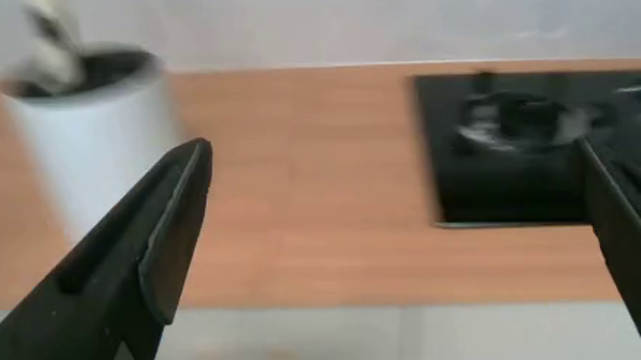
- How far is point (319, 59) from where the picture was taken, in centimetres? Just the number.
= 95.3
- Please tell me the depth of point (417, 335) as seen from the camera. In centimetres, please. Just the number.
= 53.7
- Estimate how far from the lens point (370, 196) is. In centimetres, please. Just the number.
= 59.9
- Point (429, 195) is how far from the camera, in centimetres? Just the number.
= 59.3
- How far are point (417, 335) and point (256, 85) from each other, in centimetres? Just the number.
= 55.5
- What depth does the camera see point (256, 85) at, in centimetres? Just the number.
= 89.8
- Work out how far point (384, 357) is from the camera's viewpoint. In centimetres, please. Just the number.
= 57.1
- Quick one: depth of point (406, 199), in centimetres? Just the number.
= 59.2
